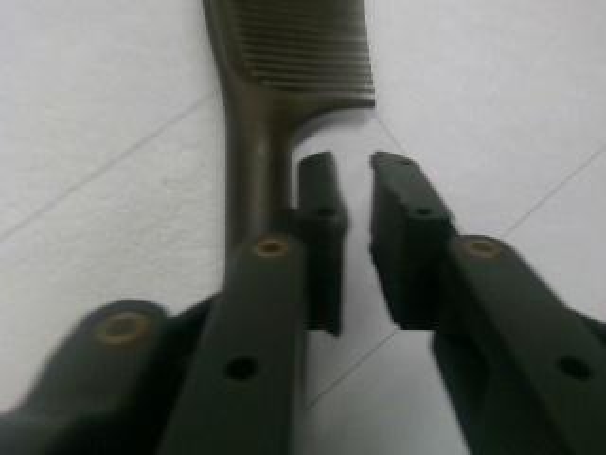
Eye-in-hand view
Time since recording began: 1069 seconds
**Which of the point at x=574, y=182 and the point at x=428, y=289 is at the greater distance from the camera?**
point at x=574, y=182

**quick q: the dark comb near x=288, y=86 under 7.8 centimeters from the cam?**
No.

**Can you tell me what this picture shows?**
A dark comb with a handle lies on a white surface, seen from just behind a robot gripper's black fingers.

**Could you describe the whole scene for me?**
Two black gripper fingers reach in from the bottom of the view over a white surface marked with thin lines. A dark item with a row of fine teeth and a long handle lies on that surface, partly hidden by the left finger.

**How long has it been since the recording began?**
1069 seconds

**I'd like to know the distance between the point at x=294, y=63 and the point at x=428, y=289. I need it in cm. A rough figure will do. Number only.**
8

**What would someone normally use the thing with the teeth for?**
It is used for combing and tidying hair.

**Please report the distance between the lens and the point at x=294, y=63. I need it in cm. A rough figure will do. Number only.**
12

